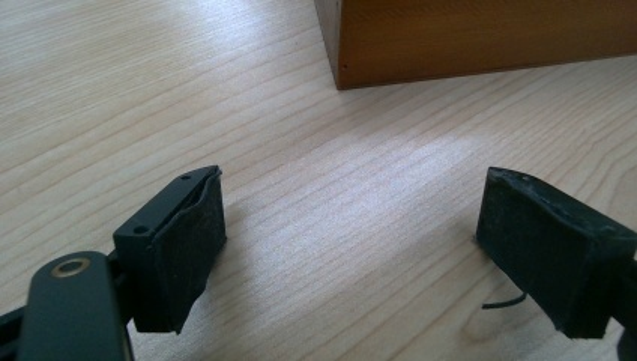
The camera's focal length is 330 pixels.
1. Compared with the box at 483,36, is the surface at 588,342 farther from the camera? (yes/no)
no
2. How much distance separates the camera from the surface at 74,208, in inches?
4
3. Identify whichever of the surface at 598,41 and the surface at 409,236 lies farther from the camera.
surface at 598,41
4. Say the depth of the surface at 397,196. Use inches.
4
5. Give me the depth of the surface at 469,50. Use inches.
5
